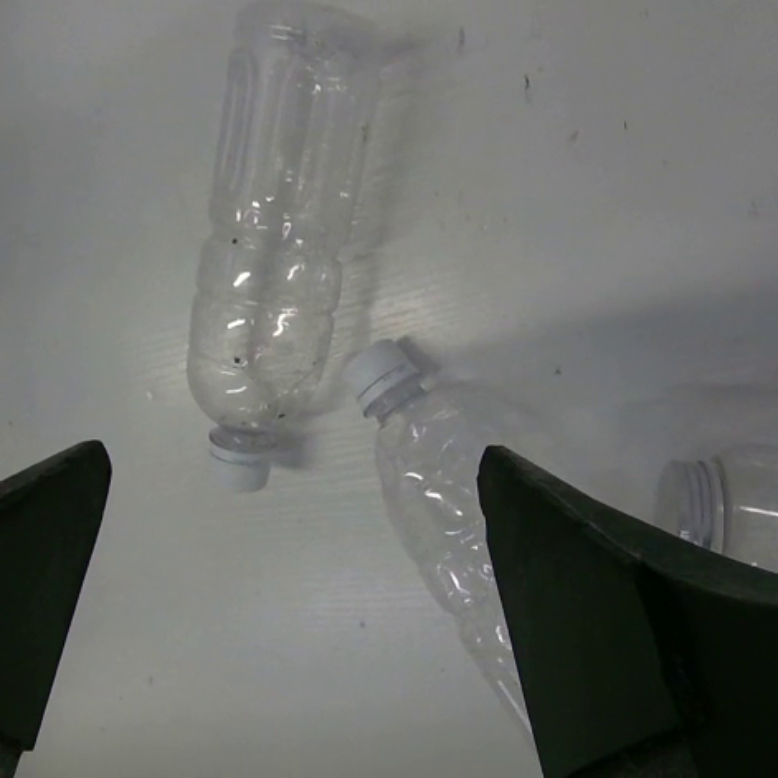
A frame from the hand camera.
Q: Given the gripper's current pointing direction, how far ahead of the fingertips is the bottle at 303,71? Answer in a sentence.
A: I'd say 21.1 centimetres.
